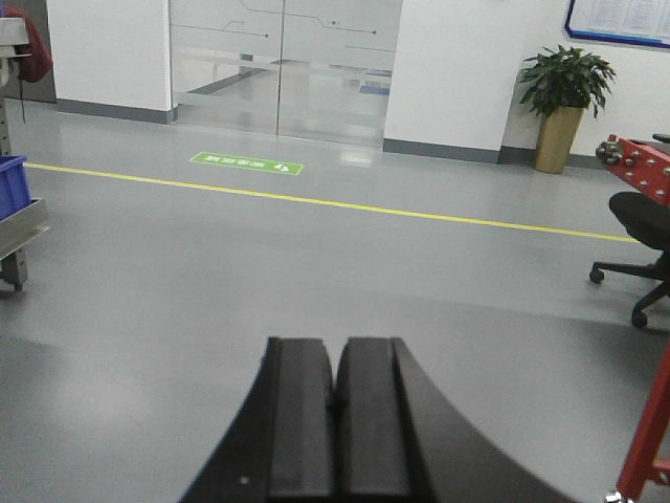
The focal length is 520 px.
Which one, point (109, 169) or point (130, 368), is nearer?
point (130, 368)

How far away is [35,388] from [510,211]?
2590 mm

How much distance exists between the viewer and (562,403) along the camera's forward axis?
60.51 inches

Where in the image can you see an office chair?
[641,215]

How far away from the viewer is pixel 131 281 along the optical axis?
193.9cm

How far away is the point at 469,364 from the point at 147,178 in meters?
2.216

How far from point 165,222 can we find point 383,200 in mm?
1260

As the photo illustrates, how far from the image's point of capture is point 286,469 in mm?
80

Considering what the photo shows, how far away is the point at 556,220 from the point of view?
3.031 meters

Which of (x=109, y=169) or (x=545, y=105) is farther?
(x=545, y=105)

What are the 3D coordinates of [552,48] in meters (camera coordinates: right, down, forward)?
(1.682, -1.463, 4.107)

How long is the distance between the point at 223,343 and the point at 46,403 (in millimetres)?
501

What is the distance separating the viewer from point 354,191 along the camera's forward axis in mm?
3199

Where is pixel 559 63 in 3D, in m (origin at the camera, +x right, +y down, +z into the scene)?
(1.636, -1.268, 3.862)

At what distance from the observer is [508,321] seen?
1945 millimetres

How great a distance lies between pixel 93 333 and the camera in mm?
1621

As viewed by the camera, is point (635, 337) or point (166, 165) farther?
point (166, 165)

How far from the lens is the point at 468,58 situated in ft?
13.020
